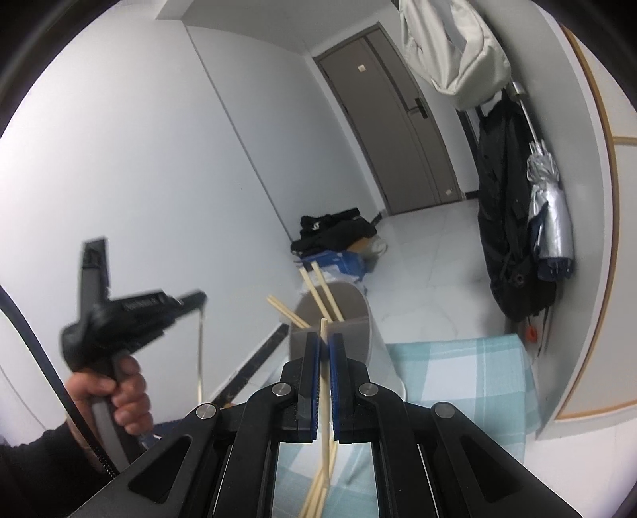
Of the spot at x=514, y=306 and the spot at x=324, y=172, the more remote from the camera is the spot at x=324, y=172.
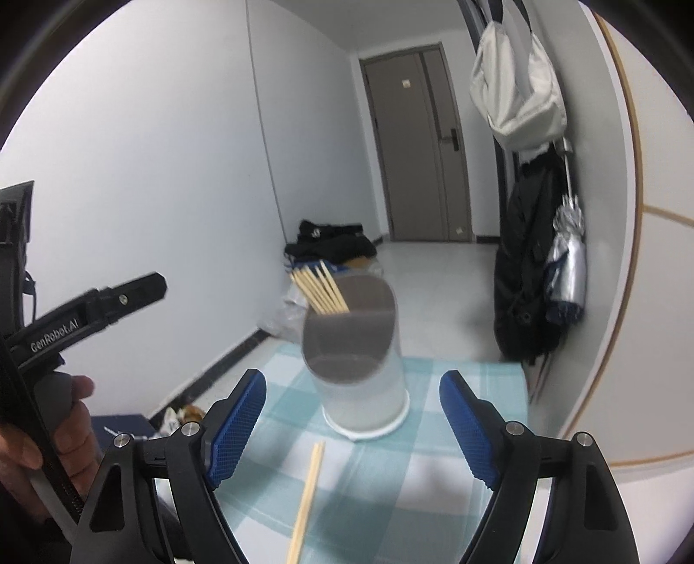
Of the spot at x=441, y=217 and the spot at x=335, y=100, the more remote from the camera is the spot at x=441, y=217.
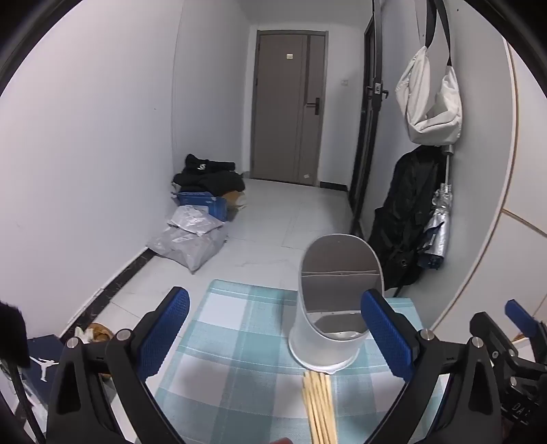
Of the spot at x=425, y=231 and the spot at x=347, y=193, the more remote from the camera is the spot at x=347, y=193.
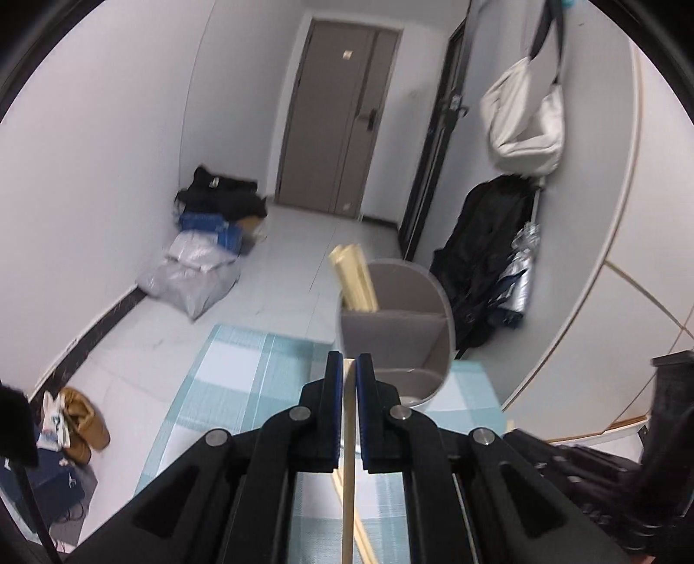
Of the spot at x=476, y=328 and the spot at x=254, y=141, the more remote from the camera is the spot at x=254, y=141.
